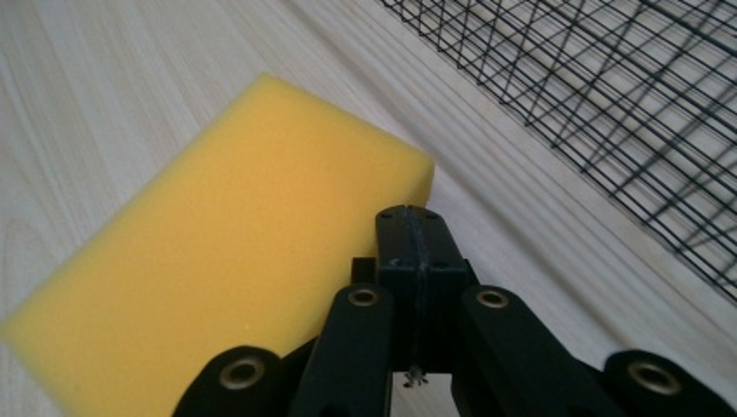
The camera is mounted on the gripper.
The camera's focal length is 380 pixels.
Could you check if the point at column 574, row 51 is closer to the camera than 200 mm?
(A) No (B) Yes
(B)
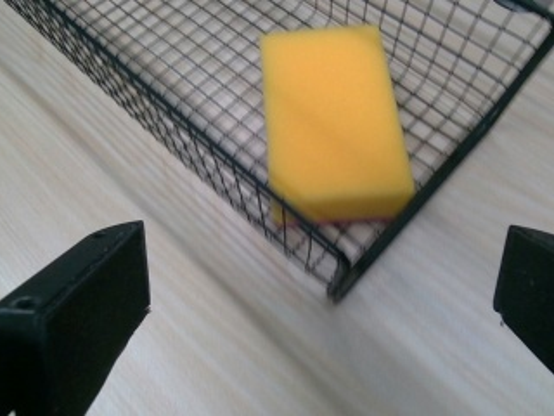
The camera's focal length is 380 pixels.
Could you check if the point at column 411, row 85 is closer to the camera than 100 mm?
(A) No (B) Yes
(A)
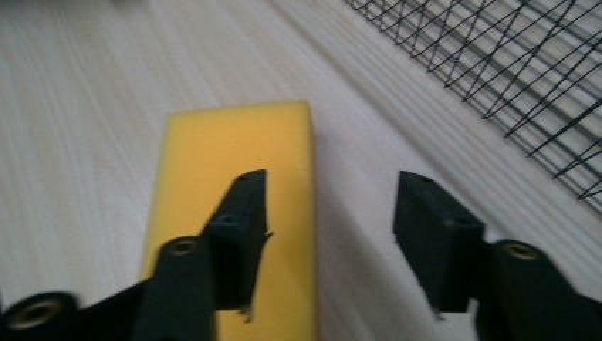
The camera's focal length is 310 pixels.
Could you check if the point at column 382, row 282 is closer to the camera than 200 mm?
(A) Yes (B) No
(A)
